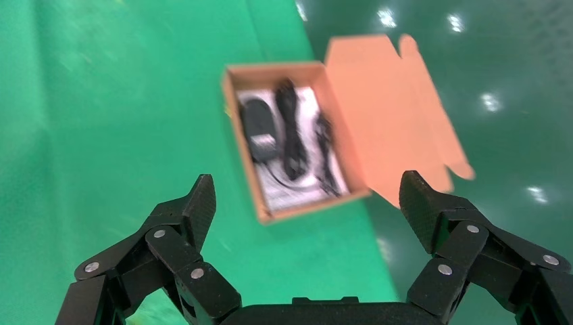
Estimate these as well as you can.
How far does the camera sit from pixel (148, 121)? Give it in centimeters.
~43.3 cm
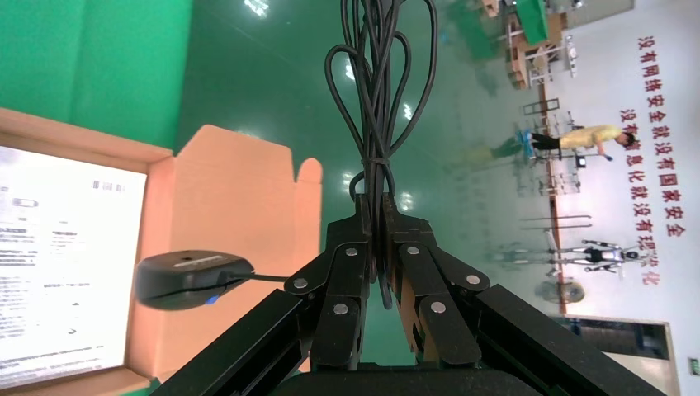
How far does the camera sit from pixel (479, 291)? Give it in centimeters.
~9.5 cm
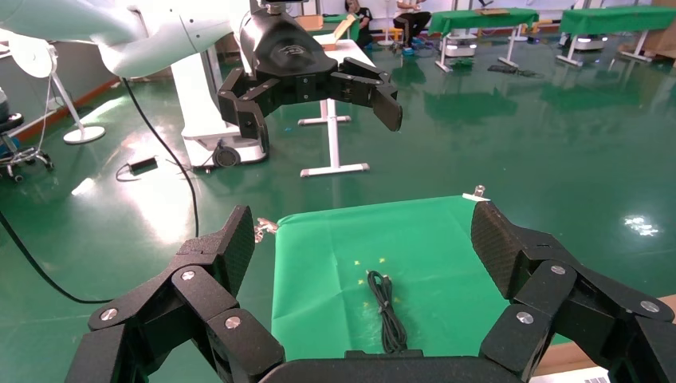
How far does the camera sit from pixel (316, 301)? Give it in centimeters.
~72.0 cm
